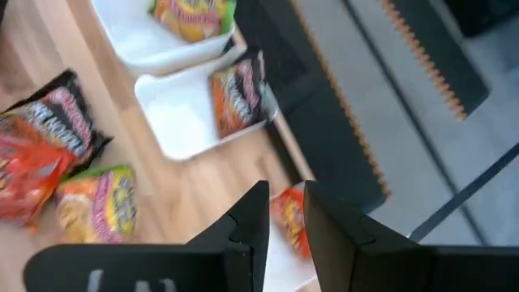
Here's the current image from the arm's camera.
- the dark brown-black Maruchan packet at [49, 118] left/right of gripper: Left.
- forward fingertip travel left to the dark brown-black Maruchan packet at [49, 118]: 0.268 metres.
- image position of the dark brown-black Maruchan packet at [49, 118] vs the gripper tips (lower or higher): Higher.
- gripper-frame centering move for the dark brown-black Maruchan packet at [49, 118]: Left by 0.318 metres / down by 0.037 metres.
